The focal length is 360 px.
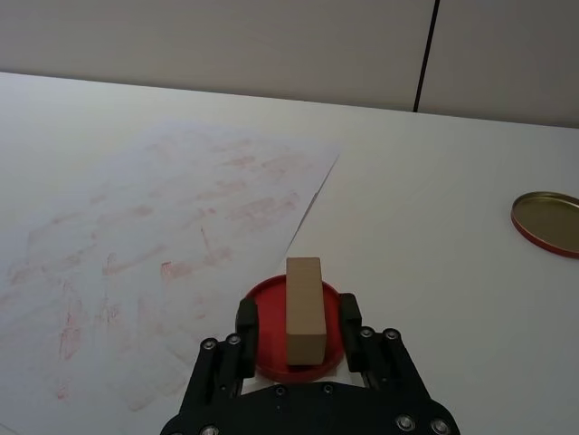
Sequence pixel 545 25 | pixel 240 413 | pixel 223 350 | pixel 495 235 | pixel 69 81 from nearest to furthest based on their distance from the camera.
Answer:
pixel 240 413
pixel 223 350
pixel 495 235
pixel 545 25
pixel 69 81

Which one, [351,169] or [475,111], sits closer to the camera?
[351,169]

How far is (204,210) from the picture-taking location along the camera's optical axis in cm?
29.3

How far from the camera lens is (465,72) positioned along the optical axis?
0.36m

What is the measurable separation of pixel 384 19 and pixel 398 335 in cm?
32.0

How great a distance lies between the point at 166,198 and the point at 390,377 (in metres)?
0.24

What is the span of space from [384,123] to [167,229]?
0.814 feet

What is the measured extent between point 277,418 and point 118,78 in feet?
1.67

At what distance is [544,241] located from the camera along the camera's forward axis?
0.25 meters

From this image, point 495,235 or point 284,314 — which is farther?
point 495,235

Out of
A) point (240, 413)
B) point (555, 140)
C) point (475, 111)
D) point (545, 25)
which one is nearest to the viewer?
point (240, 413)

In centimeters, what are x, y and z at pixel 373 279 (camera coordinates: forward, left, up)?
(23.9, -5.7, -4.1)

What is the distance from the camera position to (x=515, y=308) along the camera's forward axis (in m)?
0.22

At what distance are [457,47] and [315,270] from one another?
0.30 m

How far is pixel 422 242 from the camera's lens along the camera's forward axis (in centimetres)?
26.2

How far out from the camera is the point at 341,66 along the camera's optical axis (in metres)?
0.39

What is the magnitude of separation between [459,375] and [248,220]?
0.576ft

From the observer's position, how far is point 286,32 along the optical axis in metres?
0.38

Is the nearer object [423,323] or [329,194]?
[423,323]

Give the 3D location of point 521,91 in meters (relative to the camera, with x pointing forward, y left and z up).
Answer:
(0.358, -0.237, 0.128)

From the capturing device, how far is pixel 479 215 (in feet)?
0.92

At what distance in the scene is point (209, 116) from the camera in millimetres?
406

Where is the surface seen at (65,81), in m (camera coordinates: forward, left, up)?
(0.494, 0.311, 0.191)
